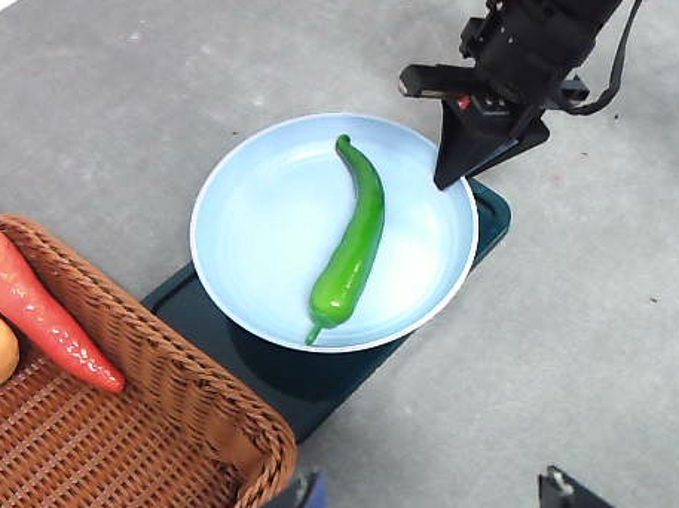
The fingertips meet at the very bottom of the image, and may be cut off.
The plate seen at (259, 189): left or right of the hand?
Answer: left
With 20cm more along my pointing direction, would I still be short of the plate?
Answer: yes
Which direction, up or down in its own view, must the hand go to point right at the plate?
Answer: up
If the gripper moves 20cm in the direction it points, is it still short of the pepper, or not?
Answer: yes
